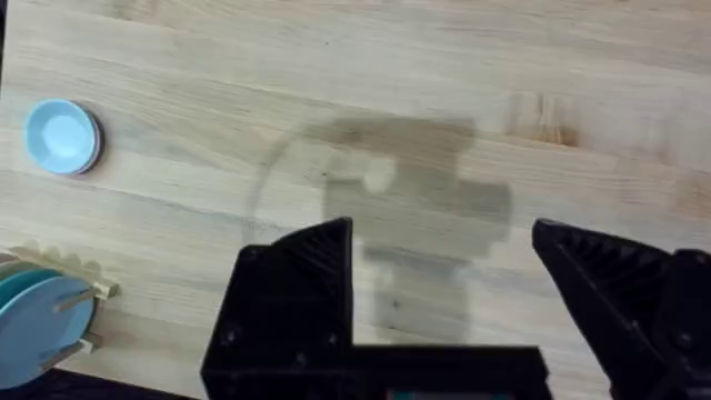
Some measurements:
<question>Where along the depth axis is the small light-blue round dish, counting from the camera? Roughly is fine. Tell me briefly.</question>
<answer>Close to 0.45 metres.</answer>
<question>Could you tell me the width of the small light-blue round dish? Roughly is fine. Tell me briefly.</question>
<answer>0.09 metres wide.</answer>
